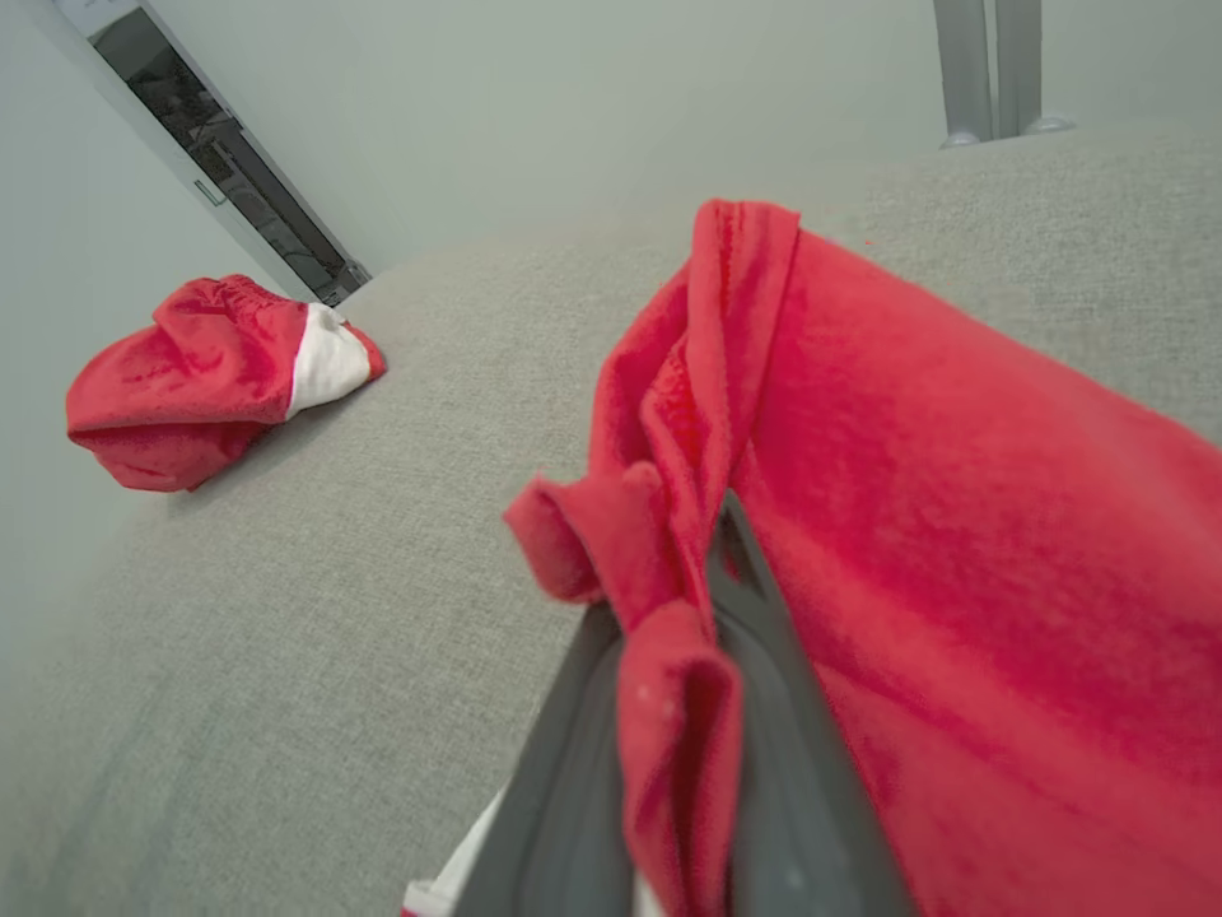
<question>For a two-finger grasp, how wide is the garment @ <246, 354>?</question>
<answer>Roughly 3.9 inches.</answer>
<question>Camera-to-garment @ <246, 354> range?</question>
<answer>Roughly 13.6 inches.</answer>
